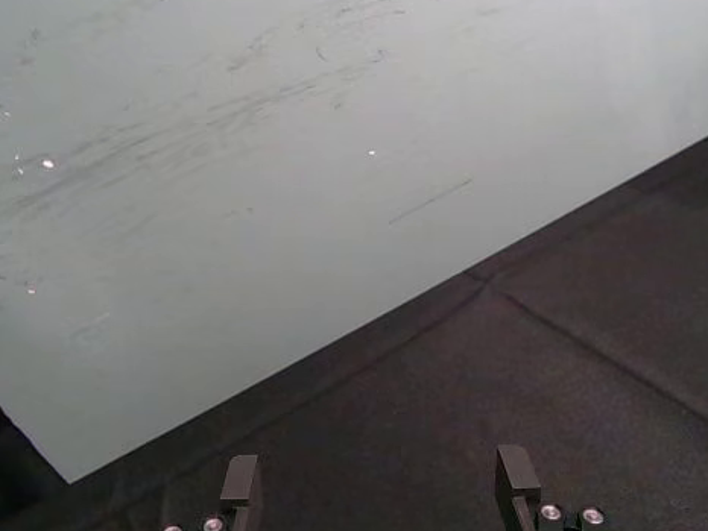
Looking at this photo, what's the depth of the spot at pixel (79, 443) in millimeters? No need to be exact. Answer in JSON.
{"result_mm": 714}
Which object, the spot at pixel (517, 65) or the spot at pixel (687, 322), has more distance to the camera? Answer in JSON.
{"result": "spot at pixel (517, 65)"}
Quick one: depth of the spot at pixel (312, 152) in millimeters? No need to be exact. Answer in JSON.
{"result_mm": 665}
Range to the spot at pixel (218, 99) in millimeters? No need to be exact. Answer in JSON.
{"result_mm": 636}
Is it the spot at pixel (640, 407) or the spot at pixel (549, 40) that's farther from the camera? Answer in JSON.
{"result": "spot at pixel (549, 40)"}
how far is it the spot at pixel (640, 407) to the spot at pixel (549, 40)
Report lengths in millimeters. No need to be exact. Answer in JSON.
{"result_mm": 478}
